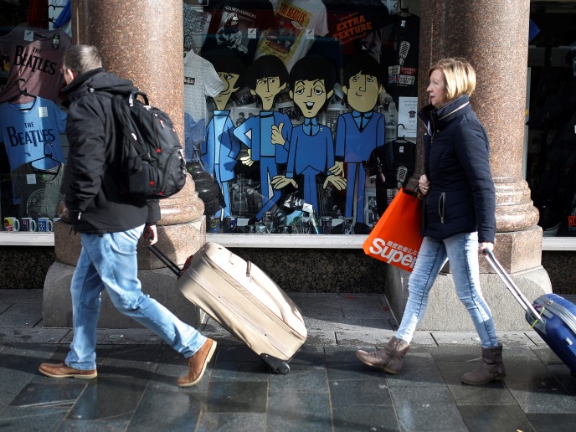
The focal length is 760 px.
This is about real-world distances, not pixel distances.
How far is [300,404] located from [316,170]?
10.3 ft

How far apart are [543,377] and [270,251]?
2716 mm

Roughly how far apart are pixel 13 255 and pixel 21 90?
1.46 meters

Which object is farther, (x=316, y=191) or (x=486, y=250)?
(x=316, y=191)

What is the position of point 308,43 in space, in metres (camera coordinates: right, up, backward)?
(0.18, 1.54, -6.73)

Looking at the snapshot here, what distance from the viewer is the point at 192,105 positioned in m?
6.75

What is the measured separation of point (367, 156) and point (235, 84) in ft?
4.43

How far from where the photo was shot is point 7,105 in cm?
675

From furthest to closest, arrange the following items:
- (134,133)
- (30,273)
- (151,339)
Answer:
(30,273)
(151,339)
(134,133)

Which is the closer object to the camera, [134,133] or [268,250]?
[134,133]

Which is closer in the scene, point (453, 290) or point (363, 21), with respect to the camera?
point (453, 290)

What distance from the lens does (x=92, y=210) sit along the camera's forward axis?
4006 millimetres

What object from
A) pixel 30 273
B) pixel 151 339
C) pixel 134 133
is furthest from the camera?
pixel 30 273

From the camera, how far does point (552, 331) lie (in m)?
4.15

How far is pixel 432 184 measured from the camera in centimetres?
434

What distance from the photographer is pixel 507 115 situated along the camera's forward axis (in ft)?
17.4

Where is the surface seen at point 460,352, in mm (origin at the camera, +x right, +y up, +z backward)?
(1130, -899, -4953)

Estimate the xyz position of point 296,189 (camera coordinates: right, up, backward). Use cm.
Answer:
(8, 24, -689)

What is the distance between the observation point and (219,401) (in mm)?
4130

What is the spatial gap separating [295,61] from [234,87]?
1.97ft

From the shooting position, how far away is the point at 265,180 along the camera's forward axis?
22.6ft

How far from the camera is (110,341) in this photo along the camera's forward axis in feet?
16.8

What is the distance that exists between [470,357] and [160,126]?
2.47 m
